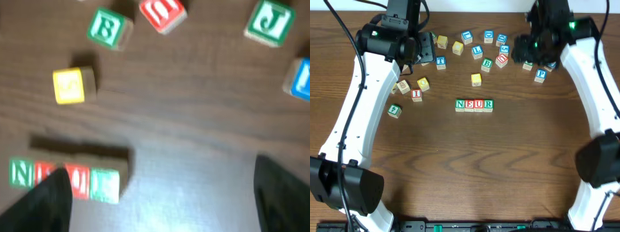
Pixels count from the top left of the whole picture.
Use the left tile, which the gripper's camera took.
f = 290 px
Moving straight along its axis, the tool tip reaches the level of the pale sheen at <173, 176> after 152 millimetres.
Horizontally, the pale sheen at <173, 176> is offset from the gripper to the right.
